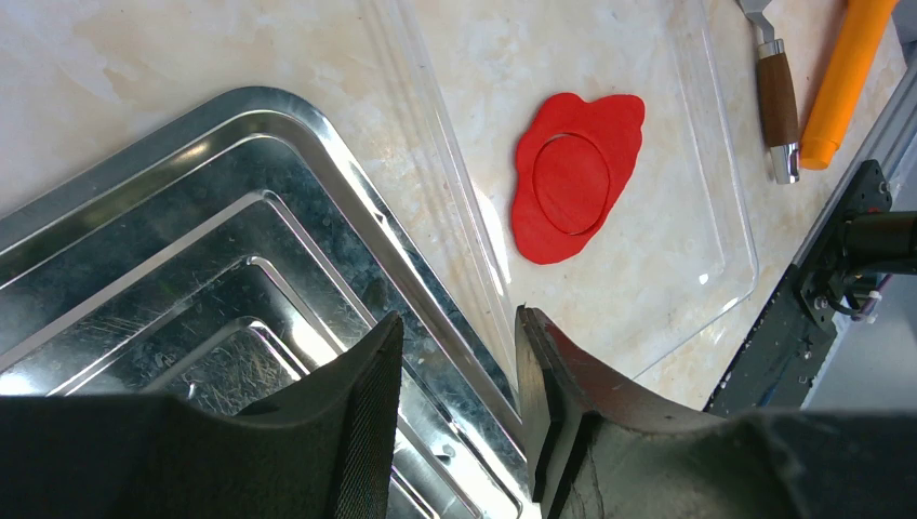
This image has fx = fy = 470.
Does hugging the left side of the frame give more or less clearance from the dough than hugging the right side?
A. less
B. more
B
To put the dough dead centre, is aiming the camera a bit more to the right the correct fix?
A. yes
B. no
A
